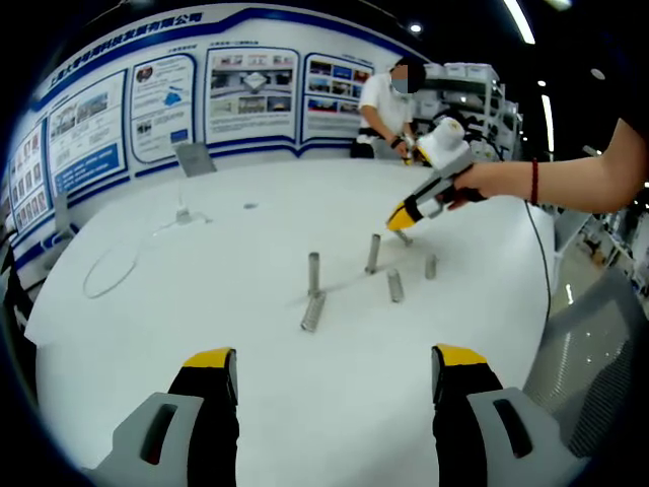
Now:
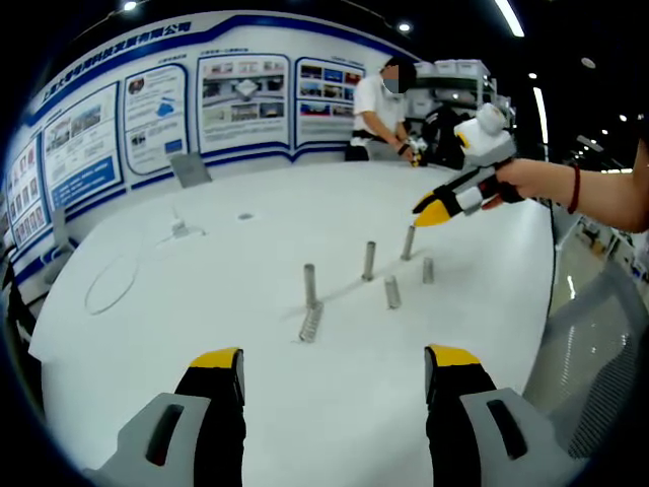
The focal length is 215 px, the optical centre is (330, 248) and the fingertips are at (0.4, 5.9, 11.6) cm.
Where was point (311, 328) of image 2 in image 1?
[313, 317]
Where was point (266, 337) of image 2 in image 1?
[268, 326]
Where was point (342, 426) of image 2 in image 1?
[343, 419]
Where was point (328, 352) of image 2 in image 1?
[330, 343]
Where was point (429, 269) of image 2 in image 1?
[431, 265]
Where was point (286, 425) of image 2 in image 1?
[287, 415]
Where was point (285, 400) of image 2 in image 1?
[286, 389]
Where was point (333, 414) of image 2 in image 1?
[334, 406]
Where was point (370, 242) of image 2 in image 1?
[375, 235]
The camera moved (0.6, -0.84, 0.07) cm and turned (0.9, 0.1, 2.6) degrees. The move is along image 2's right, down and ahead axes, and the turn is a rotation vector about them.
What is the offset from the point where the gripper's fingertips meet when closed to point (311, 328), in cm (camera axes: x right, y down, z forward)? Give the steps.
Same point in image 1: (313, 317)
Lens distortion: small
Without the rotation = (313, 317) rotated by (-0.9, -0.1, -2.6) degrees = (316, 321)
Shift in y = 321 − 328 = -7 px, too small to triangulate
Estimated depth ≈ 22.5 cm
Right of the camera ≈ -2.1 cm
Down from the camera ≈ 8.7 cm
Offset = (right, down, depth) − fingertips = (-2.1, 8.7, 22.5) − (0.4, 5.9, 11.6) = (-2.5, 2.8, 10.9) cm
If I closed now, would that point be between the fingertips? no
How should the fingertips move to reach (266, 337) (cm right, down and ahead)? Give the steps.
Same point in image 1: (268, 326)
Lens distortion: small
Without the rotation = (268, 326) rotated by (-0.9, -0.1, -2.6) degrees = (271, 333)
Shift in x = 271 − 266 = 5 px, too small to triangulate
Estimated depth ≈ 21.4 cm
Right of the camera ≈ -7.0 cm
Down from the camera ≈ 9.7 cm
Offset = (right, down, depth) − fingertips = (-7.0, 9.7, 21.4) − (0.4, 5.9, 11.6) = (-7.4, 3.8, 9.8) cm
If I closed now, would that point be between the fingertips? no
